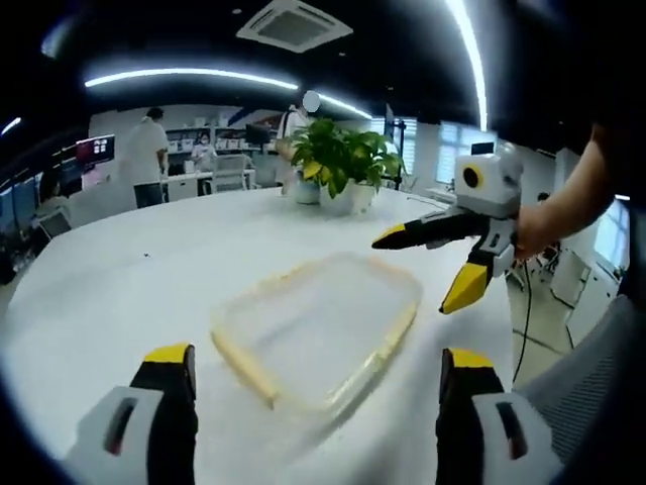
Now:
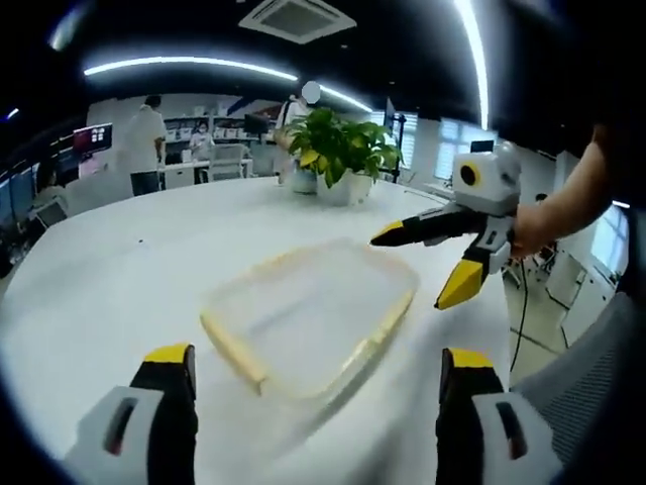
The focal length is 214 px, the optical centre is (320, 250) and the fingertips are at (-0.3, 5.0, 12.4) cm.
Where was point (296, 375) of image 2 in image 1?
[304, 388]
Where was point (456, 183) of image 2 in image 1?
[459, 186]
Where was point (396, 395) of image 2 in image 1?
[400, 402]
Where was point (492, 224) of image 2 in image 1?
[494, 227]
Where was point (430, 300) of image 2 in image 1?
[434, 306]
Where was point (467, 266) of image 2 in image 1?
[471, 269]
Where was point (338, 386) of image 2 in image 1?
[346, 399]
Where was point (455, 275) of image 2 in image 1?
[460, 279]
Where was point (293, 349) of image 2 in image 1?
[300, 361]
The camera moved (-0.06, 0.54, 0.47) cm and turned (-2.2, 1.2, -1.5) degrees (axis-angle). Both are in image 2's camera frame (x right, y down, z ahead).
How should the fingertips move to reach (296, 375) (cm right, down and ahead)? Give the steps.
Same point in image 1: (304, 388)
Lens distortion: too large to triangulate
Estimated depth ≈ 15.5 cm
Right of the camera ≈ -2.0 cm
Down from the camera ≈ 10.4 cm
From the fingertips = (right, down, depth) - fingertips = (-2.0, 10.4, 15.5) - (-0.3, 5.0, 12.4) = (-1.7, 5.4, 3.1) cm
Between the fingers? no
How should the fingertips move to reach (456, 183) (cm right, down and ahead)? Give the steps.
Same point in image 1: (459, 186)
Lens distortion: too large to triangulate
Estimated depth ≈ 20.6 cm
Right of the camera ≈ 16.2 cm
Down from the camera ≈ -7.9 cm
From the fingertips = (right, down, depth) - fingertips = (16.2, -7.9, 20.6) - (-0.3, 5.0, 12.4) = (16.5, -12.9, 8.2) cm
Between the fingers? no
